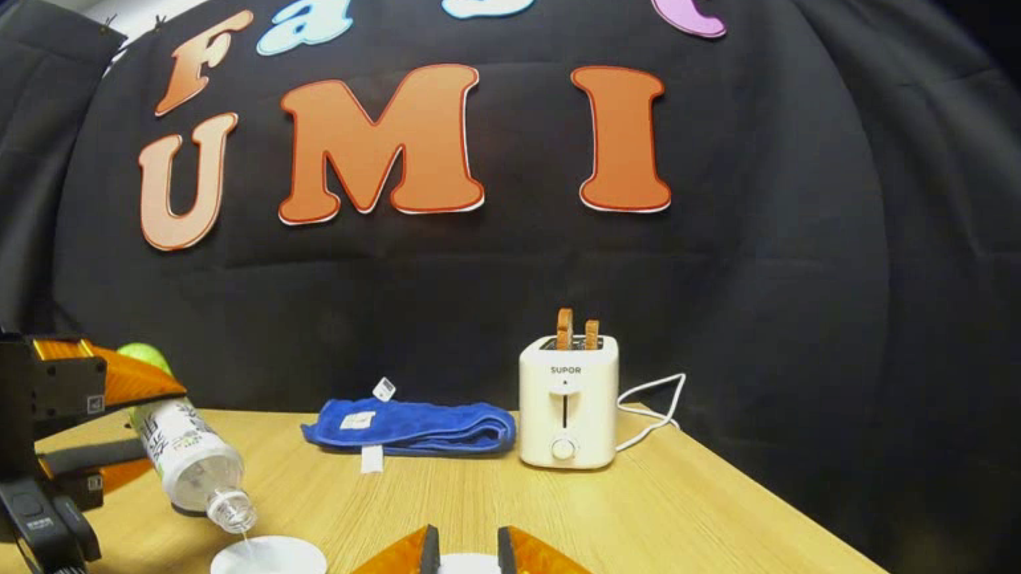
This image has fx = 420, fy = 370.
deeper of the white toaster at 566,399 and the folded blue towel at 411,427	The folded blue towel
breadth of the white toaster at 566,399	11.4 cm
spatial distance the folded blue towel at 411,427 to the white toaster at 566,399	24.5 cm
